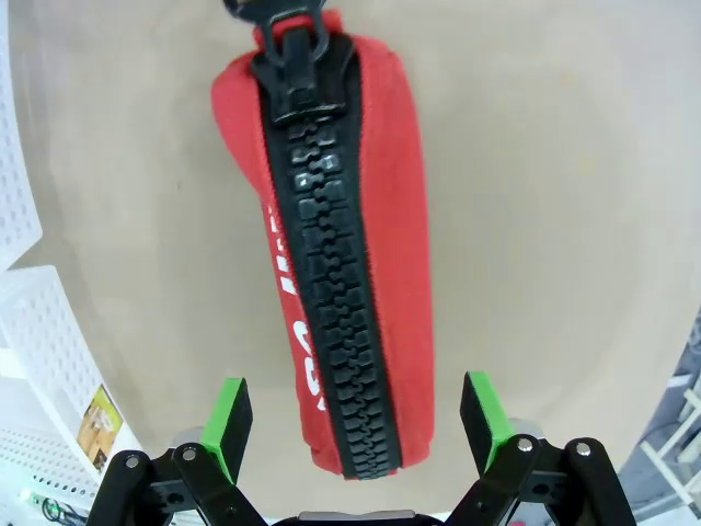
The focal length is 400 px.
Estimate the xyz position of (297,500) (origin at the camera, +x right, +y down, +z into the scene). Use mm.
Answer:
(-51, 219, 333)

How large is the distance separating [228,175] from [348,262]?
11.9cm

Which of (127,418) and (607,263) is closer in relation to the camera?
(607,263)

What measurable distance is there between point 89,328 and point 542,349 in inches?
12.89

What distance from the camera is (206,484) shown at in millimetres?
83

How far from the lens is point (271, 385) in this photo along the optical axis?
0.265 m

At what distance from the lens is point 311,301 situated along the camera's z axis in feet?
0.390

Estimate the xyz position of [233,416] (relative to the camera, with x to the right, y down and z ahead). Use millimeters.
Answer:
(-37, 46, 115)

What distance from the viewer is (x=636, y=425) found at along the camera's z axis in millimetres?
297

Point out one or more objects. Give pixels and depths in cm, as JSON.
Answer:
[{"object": "pouch", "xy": [334, 253], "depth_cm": 11.4}]

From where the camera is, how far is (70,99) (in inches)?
7.00

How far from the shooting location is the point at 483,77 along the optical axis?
0.581ft

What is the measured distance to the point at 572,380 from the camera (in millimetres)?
265

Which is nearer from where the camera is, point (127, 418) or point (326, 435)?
point (326, 435)

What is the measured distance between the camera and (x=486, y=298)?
9.17 inches

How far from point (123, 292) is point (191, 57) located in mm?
155

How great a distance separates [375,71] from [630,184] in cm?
18.6

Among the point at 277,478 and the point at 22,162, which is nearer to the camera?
the point at 22,162
